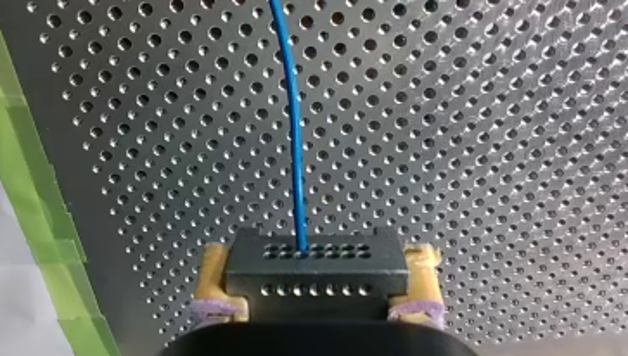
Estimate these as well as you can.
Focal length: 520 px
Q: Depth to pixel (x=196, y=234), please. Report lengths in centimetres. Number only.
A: 43.0
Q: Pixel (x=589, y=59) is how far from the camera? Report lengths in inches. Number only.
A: 14.2
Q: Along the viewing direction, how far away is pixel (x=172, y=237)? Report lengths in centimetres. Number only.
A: 43.1
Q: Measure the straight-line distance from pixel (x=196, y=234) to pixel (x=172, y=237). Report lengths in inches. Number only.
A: 0.8
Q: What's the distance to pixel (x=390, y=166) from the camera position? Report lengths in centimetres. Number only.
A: 40.0
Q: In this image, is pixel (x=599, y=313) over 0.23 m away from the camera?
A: yep
